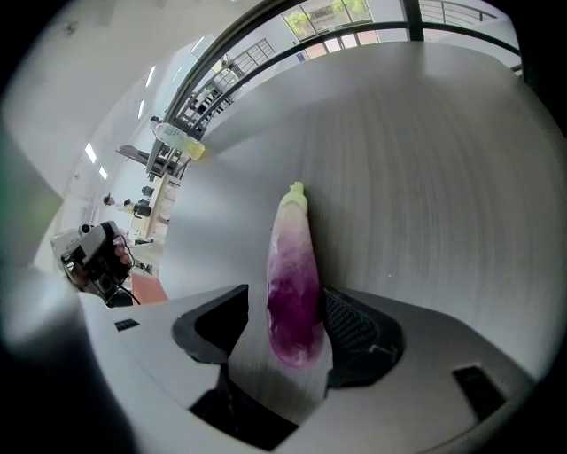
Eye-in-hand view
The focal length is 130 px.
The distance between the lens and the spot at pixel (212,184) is 29 cm.
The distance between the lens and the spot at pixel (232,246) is 19 cm.
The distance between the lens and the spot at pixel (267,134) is 23 cm.
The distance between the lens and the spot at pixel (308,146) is 17 cm.
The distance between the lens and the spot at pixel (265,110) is 27 cm.
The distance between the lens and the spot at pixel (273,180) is 19 cm.
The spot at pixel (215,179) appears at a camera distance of 29 cm.
